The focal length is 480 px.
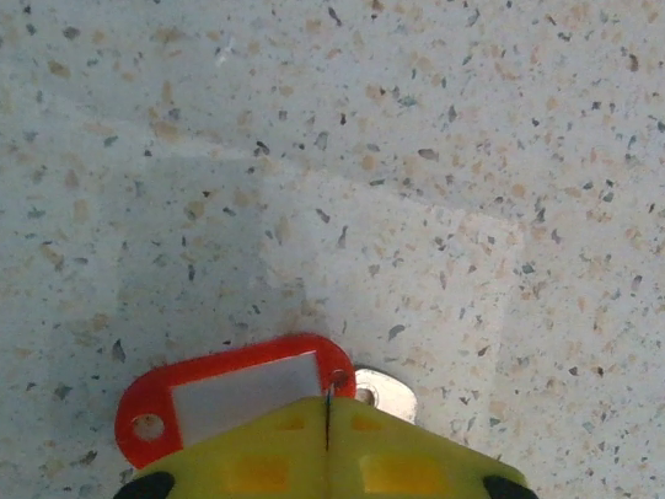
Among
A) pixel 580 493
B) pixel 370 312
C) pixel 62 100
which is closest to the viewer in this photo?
pixel 62 100

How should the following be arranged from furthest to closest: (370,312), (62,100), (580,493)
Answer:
(580,493) > (370,312) > (62,100)

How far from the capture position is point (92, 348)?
0.090 meters

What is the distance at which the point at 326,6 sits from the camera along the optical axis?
0.321 feet

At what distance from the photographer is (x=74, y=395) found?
9.0 cm

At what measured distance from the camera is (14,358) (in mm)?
87

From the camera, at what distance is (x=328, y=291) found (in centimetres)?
10.3

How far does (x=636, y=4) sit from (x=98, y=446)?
0.160 meters

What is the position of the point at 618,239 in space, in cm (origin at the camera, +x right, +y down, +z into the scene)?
(7.4, -0.3, 12.4)

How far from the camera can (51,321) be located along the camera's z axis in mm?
88

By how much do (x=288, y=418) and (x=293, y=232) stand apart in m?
0.037

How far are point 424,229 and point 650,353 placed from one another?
7.7 centimetres

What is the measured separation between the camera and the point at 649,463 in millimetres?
134

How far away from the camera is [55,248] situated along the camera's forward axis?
8.7cm

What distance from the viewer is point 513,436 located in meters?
0.120

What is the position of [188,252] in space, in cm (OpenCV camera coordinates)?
(-2.8, 0.1, 9.4)

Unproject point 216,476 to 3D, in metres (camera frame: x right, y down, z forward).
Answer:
(-0.016, 0.031, 0.065)

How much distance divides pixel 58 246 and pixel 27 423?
0.112 feet

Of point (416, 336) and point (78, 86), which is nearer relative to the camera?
point (78, 86)

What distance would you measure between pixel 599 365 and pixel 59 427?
12.8 centimetres

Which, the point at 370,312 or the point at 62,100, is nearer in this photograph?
the point at 62,100

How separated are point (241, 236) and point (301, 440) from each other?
0.139ft
